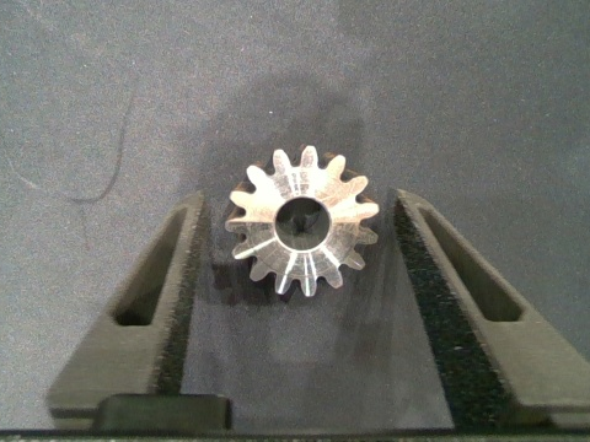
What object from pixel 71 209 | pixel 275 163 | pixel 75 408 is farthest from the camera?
pixel 71 209

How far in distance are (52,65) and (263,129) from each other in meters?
0.07

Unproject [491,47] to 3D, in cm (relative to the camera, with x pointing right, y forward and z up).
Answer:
(5.9, 12.6, 5.3)

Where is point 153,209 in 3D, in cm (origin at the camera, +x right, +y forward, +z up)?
(-4.8, 13.2, 0.4)

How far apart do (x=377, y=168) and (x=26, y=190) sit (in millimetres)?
119

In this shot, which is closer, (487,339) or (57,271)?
(487,339)

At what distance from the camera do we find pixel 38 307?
0.450ft

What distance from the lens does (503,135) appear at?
132 mm

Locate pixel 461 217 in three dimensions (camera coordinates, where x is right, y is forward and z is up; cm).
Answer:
(5.5, 13.7, 0.1)

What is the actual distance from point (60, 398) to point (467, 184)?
4.94 inches

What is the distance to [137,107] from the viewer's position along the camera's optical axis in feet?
0.41

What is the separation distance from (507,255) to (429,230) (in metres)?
0.05

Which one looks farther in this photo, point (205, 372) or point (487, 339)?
point (205, 372)

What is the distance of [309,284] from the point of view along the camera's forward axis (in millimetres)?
116

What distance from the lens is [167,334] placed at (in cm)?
7.2

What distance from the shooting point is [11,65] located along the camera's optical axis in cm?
12.1

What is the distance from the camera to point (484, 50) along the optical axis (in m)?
0.13

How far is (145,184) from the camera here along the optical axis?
0.427 ft

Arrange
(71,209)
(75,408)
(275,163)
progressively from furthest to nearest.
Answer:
(71,209) → (275,163) → (75,408)

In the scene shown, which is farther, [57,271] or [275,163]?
[57,271]

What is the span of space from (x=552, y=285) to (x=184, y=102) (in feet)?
0.45

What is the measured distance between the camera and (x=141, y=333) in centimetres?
7.1

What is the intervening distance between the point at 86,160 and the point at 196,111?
0.04 metres
